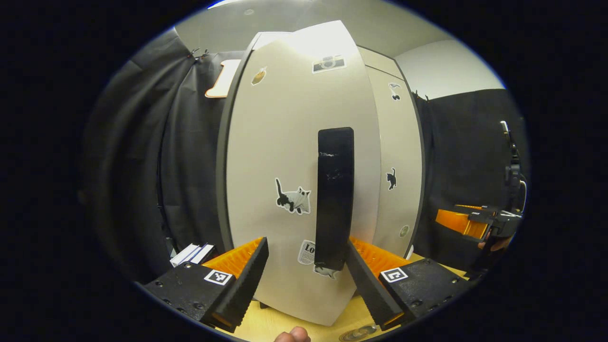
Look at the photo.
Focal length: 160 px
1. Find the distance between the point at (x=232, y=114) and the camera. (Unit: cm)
23.9 centimetres
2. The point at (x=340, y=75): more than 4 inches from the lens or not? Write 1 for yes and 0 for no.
1
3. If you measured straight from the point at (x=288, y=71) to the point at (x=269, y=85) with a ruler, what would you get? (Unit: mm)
39 millimetres
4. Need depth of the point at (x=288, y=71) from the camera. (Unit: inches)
7.0 inches
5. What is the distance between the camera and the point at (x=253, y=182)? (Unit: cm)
20.4 centimetres
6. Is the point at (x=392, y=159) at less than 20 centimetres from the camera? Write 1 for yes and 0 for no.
0
